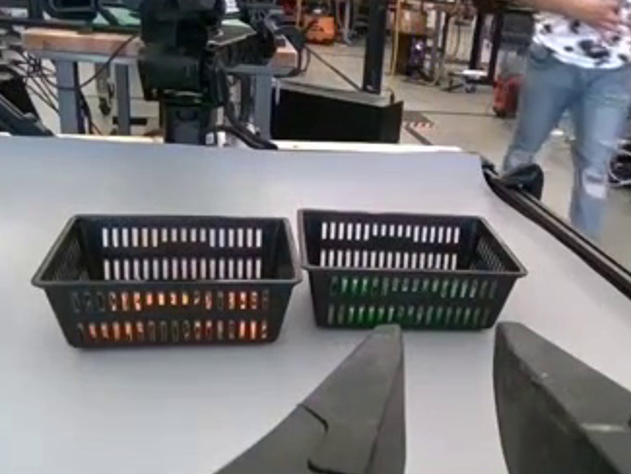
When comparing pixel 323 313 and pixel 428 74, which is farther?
pixel 428 74

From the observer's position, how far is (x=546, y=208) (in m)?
0.670

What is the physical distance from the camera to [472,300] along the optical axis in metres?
0.436

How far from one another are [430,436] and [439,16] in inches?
187.61

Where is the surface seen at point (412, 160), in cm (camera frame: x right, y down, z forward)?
(13.5, -10.4, 85.5)

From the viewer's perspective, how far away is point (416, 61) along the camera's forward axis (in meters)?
4.882

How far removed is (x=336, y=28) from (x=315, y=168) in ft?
12.494

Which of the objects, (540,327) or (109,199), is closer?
(540,327)

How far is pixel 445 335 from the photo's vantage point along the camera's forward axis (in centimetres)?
44.4

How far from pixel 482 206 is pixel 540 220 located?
7.1cm

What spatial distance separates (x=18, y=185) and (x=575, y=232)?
561 mm

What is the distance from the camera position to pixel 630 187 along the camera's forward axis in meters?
3.768

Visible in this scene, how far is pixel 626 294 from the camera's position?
0.511 meters

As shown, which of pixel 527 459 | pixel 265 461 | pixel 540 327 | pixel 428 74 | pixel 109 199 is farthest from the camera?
pixel 428 74

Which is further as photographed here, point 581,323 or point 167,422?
point 581,323

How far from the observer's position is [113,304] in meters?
0.398

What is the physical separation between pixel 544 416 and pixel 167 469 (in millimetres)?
276

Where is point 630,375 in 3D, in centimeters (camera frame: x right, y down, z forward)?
(21.4, 9.4, 40.5)

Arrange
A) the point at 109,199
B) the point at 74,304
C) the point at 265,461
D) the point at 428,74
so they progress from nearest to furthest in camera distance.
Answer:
the point at 265,461, the point at 74,304, the point at 109,199, the point at 428,74

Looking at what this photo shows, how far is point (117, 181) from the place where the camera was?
69.2cm

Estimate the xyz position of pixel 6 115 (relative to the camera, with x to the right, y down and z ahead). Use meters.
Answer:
(-0.325, -0.128, 0.712)

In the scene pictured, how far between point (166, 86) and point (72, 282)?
38.2 centimetres

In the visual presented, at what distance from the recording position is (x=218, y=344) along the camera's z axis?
0.421 meters
